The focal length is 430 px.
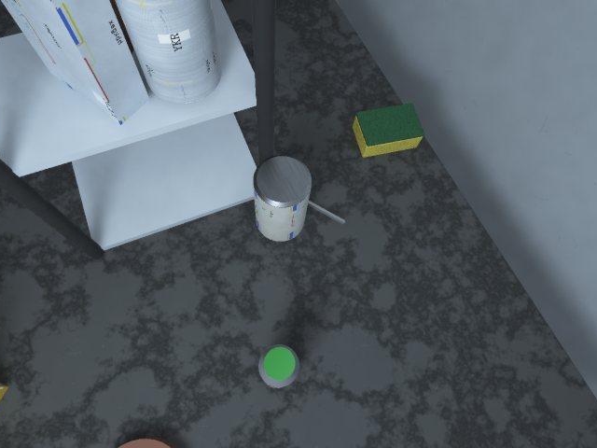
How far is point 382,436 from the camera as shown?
19.66 inches

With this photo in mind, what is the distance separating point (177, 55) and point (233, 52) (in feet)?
0.322

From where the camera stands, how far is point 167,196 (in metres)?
0.583

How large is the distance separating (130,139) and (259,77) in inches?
5.07

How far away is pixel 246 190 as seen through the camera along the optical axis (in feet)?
1.946

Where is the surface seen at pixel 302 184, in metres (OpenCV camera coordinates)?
(0.004, -0.044, 0.477)

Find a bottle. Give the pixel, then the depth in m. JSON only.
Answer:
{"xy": [278, 366], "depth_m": 0.409}

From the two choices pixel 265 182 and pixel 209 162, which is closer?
pixel 265 182

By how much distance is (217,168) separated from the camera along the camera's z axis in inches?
23.75

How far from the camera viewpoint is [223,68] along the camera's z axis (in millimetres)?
413

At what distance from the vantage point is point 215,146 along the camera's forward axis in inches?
24.26

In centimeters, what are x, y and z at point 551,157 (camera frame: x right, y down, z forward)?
(37.4, -9.9, 63.7)

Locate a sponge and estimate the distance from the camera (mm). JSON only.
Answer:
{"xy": [387, 130], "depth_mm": 612}

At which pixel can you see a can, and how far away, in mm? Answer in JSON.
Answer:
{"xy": [281, 196], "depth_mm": 470}

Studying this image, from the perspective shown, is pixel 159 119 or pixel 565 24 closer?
pixel 159 119

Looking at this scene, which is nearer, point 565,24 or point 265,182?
point 265,182

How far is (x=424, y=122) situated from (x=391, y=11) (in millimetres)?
231

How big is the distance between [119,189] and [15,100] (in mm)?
207

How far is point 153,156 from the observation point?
60.4 centimetres

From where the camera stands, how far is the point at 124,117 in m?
0.380
